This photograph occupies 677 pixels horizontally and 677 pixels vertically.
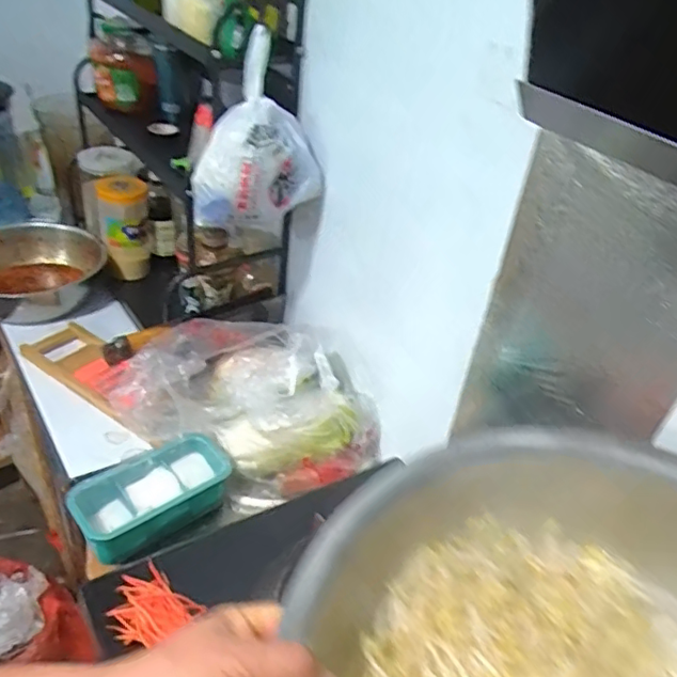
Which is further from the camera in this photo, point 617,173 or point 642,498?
point 617,173

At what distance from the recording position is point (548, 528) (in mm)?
446

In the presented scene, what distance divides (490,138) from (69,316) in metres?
0.79

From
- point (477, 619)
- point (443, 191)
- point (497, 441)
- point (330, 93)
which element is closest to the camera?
point (477, 619)

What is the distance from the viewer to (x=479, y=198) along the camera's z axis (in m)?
1.08

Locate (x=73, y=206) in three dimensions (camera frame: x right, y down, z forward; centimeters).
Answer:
(-56.1, -27.9, 130.1)

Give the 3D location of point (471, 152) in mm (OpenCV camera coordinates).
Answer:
(225, -316, 1043)

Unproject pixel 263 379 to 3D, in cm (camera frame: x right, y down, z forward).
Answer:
(-10.2, 5.6, 83.4)

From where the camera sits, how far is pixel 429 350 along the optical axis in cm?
108.1

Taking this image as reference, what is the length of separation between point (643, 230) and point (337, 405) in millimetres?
474

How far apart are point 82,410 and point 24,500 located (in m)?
0.99

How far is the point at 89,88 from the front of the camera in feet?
3.47

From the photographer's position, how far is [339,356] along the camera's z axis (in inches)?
38.03

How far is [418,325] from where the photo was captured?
1.07 meters

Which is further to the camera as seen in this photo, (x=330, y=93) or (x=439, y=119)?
(x=439, y=119)

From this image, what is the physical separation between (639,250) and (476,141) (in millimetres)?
559

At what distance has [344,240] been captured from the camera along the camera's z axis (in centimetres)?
94.9

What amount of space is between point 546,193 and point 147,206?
83.5 cm

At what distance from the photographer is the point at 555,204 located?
1.813 feet

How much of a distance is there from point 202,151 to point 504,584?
0.61m

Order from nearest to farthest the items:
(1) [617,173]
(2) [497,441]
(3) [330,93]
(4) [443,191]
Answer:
(2) [497,441] < (1) [617,173] < (3) [330,93] < (4) [443,191]

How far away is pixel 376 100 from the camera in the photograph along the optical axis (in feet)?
3.00
